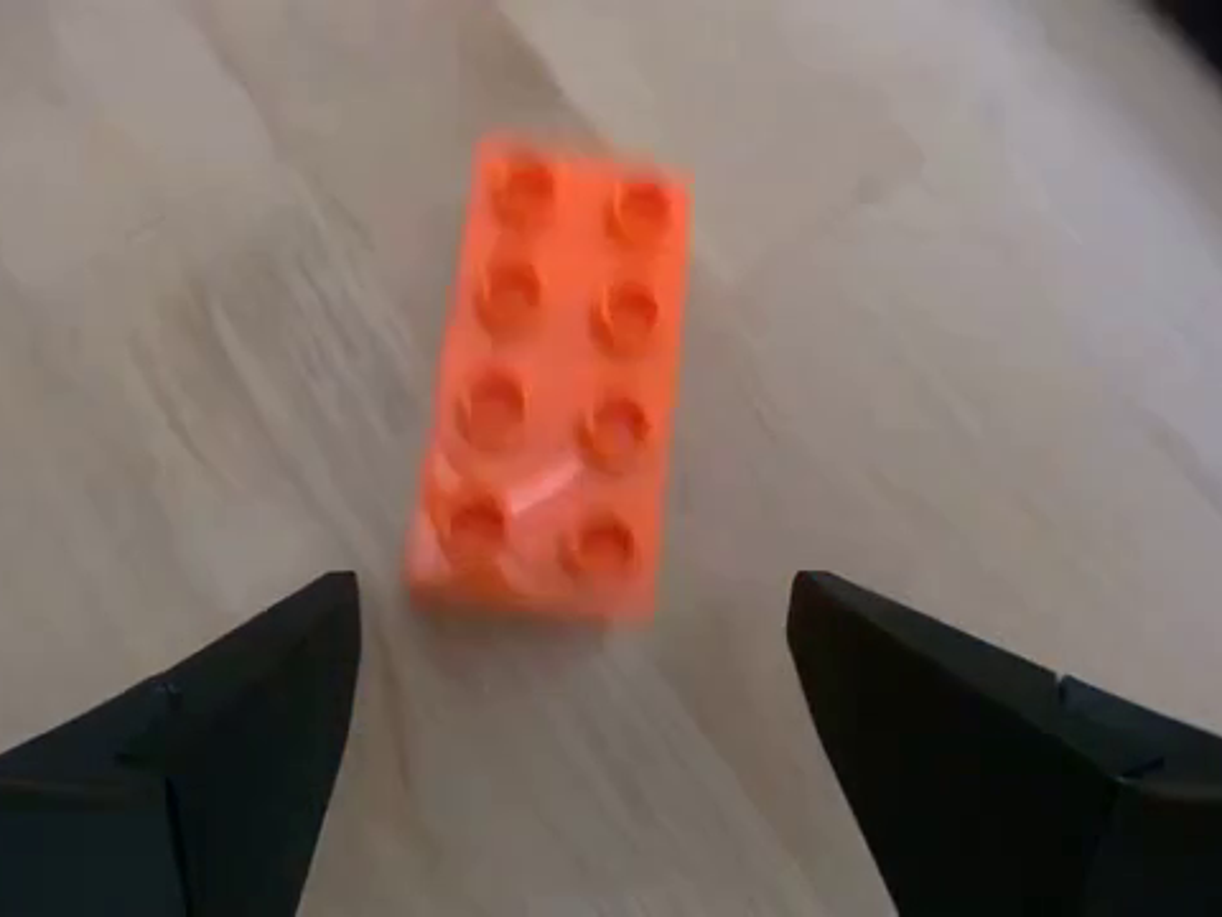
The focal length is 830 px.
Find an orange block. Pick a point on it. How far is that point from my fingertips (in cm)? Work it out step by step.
Where the fingertips would meet: pixel (576, 602), depth ≈ 10.9 cm
Orange block: pixel (533, 538), depth ≈ 10.3 cm
Ahead = object depth - fingertip depth = 10.3 - 10.9 = -0.6 cm
Right of the fingertips ≈ -0.6 cm
Down from the fingertips ≈ -0.9 cm
Straight-line distance = sqrt(ahead^2 + right^2 + down^2) = sqrt((-0.6)^2 + (-0.6)^2 + (-0.9)^2) = 1.2 cm
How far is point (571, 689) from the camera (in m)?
0.117
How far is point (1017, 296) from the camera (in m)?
0.140
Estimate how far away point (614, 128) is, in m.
0.140
